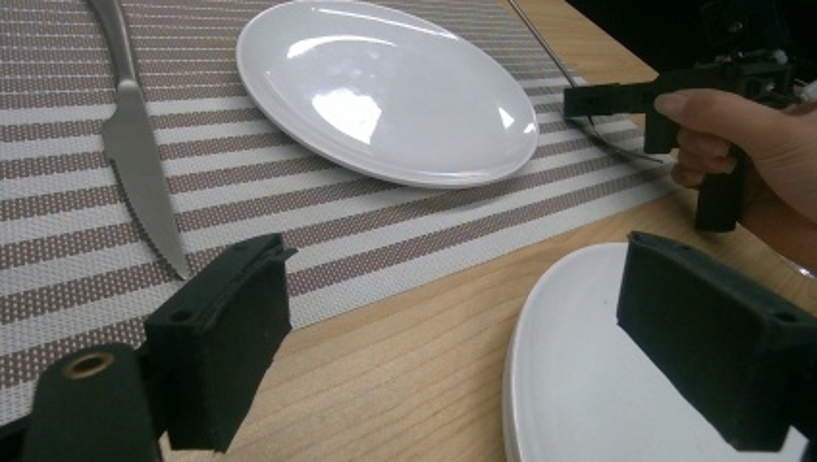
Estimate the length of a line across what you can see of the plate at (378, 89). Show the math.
Physical span ≈ 19.3 cm
Edge pixels: (238, 45), (534, 143)
Apparent span = √((534 − 238)² + (143 − 45)²) = 312 px
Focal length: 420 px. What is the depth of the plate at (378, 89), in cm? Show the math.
Depth = focal length × physical span / apparent span = 420 × 19.3 / 312 = 26.0 cm
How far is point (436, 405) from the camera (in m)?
0.164
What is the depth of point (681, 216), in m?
0.307
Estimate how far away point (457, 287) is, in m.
0.203
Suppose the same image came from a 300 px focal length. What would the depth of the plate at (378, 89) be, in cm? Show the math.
Depth = focal length × physical span / apparent span = 300 × 19.3 / 312 = 18.6 cm
